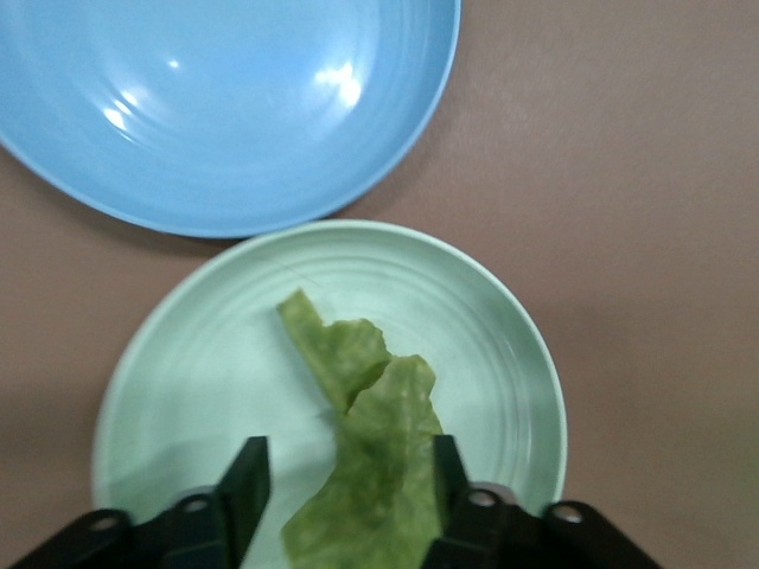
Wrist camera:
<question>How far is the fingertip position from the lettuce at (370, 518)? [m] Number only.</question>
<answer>0.036</answer>
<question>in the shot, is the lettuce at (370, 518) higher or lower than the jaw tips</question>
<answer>lower</answer>
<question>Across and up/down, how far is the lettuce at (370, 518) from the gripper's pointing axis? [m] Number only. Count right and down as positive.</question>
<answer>0.006, 0.033</answer>
